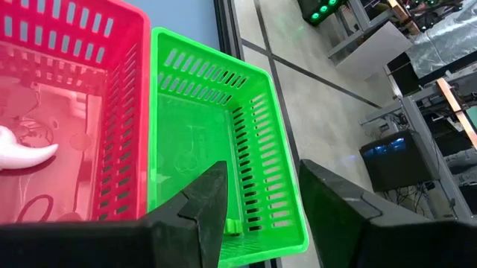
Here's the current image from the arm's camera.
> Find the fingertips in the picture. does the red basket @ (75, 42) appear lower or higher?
higher
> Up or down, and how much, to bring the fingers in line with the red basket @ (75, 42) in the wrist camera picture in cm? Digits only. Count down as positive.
-5.7
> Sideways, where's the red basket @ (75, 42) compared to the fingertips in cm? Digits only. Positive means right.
-12.0
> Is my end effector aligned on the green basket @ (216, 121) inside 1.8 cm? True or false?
false
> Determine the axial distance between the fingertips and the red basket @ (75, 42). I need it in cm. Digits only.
7.9
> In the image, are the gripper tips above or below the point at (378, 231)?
above
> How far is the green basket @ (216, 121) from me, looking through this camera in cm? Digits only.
23.6
